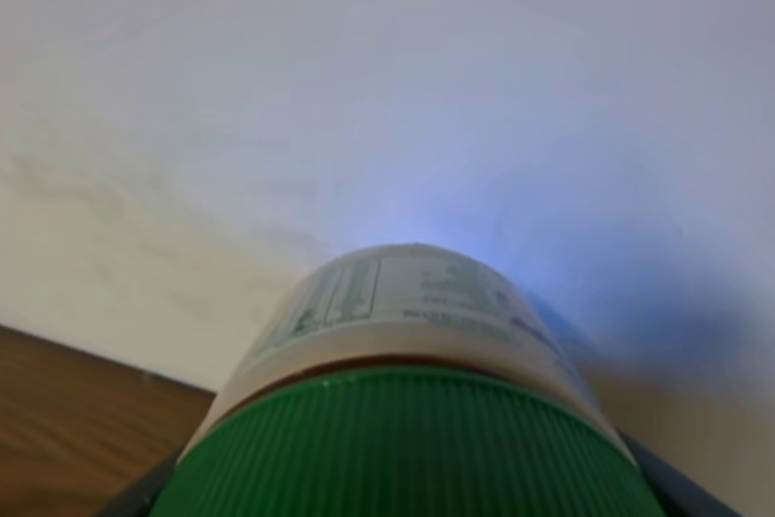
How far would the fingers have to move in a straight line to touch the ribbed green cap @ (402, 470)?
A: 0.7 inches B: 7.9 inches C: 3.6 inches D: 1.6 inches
D
